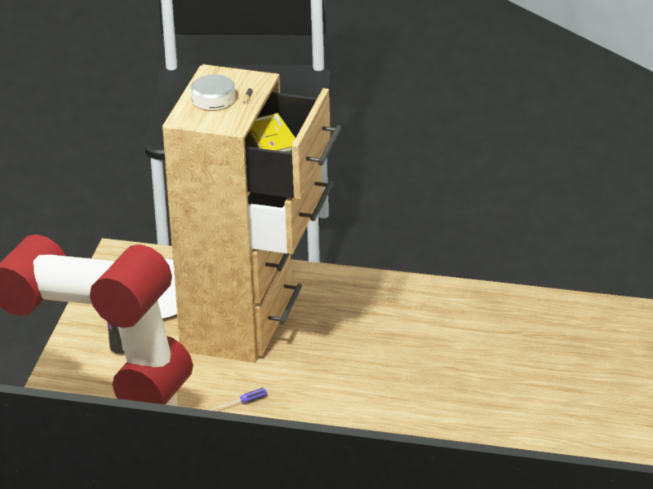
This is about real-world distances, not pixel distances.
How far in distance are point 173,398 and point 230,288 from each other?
0.299 meters

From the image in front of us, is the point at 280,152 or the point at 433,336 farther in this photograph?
the point at 433,336

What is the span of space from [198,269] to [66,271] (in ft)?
1.160

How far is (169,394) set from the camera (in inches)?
181.38

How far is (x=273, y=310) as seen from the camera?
4.983 metres

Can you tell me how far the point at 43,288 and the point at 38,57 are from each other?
2827 millimetres

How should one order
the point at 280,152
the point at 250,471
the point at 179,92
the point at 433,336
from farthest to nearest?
1. the point at 179,92
2. the point at 433,336
3. the point at 280,152
4. the point at 250,471

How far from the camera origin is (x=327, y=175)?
6781 millimetres

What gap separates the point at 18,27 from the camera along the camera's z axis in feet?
24.582

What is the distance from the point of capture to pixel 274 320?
5.000 metres

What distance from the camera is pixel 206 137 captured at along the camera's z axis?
4.658 metres

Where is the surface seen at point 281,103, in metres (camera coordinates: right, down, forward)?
(-0.088, -0.276, 4.831)

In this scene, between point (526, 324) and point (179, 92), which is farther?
point (179, 92)

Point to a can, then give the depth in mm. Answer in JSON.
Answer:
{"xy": [213, 92], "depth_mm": 4706}

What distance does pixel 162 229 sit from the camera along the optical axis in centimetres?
619.6

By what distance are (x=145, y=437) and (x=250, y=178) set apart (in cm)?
65.5

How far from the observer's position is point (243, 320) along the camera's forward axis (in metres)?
4.889

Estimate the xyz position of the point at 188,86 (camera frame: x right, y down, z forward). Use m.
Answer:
(-0.266, -0.306, 4.792)
